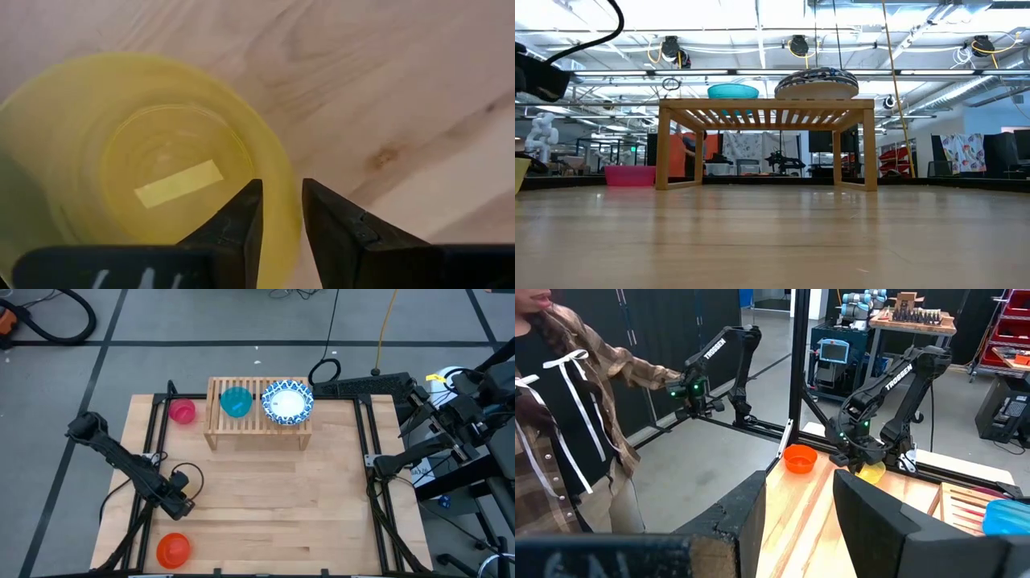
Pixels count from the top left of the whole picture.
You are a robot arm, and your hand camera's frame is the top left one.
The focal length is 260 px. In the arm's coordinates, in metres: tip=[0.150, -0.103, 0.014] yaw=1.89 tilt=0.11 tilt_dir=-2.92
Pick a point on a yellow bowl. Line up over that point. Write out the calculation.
Yellow bowl: at (145, 160)
Going straight down, the gripper lands at: (278, 167)
Offset right in the image ≈ -0.072 m
Offset up in the image ≈ 0.005 m
Image right, in the arm's axes = (cos(yaw), sin(yaw)) = (cos(1.89), sin(1.89)) = (-0.314, 0.949)
Image up, in the arm's axes = (-sin(yaw), cos(yaw)) = (-0.949, -0.314)
Move = offset right * image right + offset up * image up = -0.072 * (-0.314, 0.949) + 0.005 * (-0.949, -0.314) = (0.018, -0.070) m
Target = tip + move = (0.150, -0.103) + (0.018, -0.070) = (0.168, -0.173) m
Length of the move = sqrt(0.018^2 + (-0.070)^2) = 0.072 m
Lined up before the move (within 0.02 m)? 0.072 >= 0.02, so no
